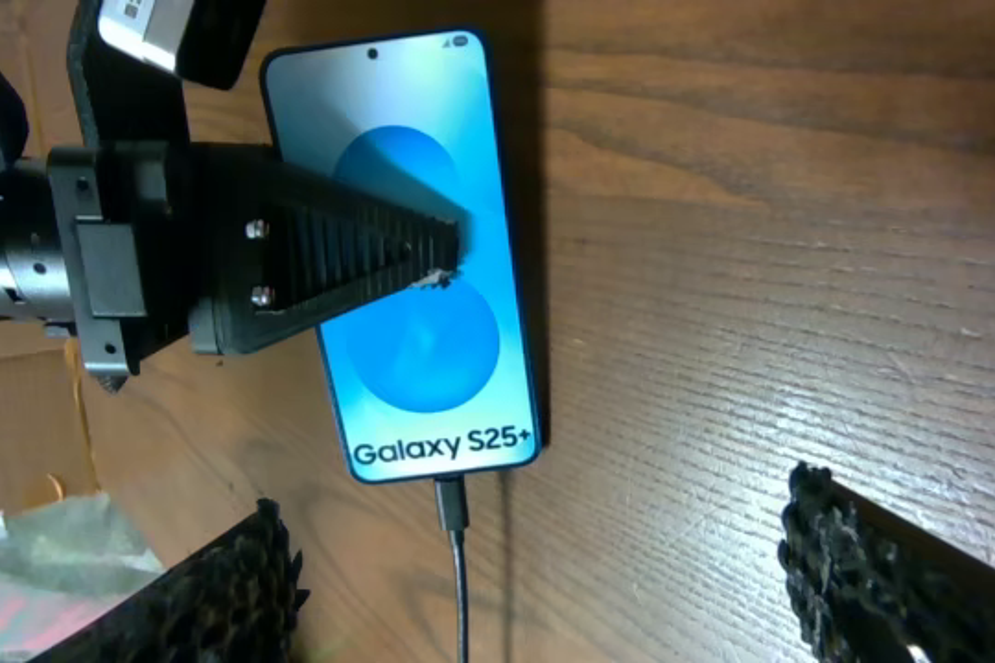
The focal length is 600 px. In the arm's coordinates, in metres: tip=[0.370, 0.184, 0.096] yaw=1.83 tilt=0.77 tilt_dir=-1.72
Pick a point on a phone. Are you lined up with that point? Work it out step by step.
Phone: pixel (378, 104)
Where the gripper would land if lowered straight down: (764, 411)
Offset right in the image ≈ -0.111 m
Offset up in the image ≈ 0.093 m
Image right, in the arm's axes = (cos(yaw), sin(yaw)) = (cos(1.83), sin(1.83)) = (-0.256, 0.967)
Image up, in the arm's axes = (-sin(yaw), cos(yaw)) = (-0.967, -0.256)
Move = offset right × image right + offset up × image up = -0.111 × (-0.256, 0.967) + 0.093 × (-0.967, -0.256) = (-0.062, -0.131) m
Target = tip + move = (0.370, 0.184) + (-0.062, -0.131) = (0.308, 0.053) m
Length of the move = √((-0.062)² + (-0.131)²) = 0.145 m
Lined up (within 0.02 m)? 0.145 ≥ 0.02, so no
